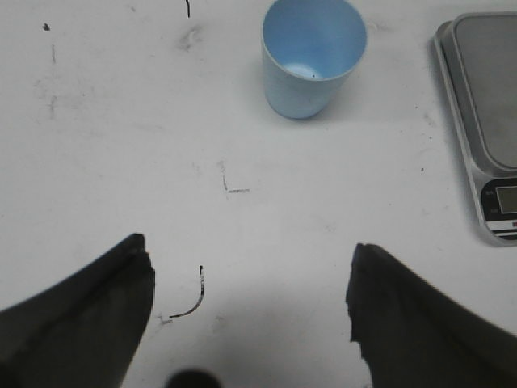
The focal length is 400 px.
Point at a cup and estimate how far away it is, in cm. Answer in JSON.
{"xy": [313, 38], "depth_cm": 33.2}
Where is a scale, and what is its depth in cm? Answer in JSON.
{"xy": [474, 44], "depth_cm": 33.5}
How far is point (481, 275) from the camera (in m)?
0.314
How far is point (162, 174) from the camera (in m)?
0.324
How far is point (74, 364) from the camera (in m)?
0.075
